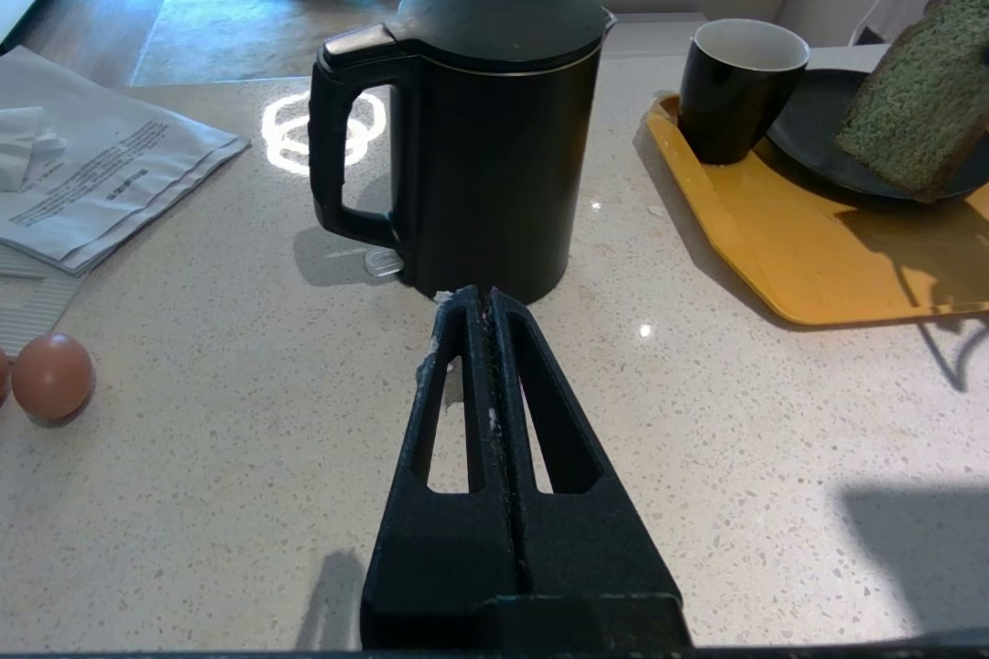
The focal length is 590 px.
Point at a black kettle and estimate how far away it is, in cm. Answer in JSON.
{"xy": [485, 62], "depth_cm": 30.0}
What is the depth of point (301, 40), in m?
2.384
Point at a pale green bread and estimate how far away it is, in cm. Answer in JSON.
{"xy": [933, 92], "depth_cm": 40.6}
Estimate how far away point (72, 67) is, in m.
2.253
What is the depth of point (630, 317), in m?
0.431
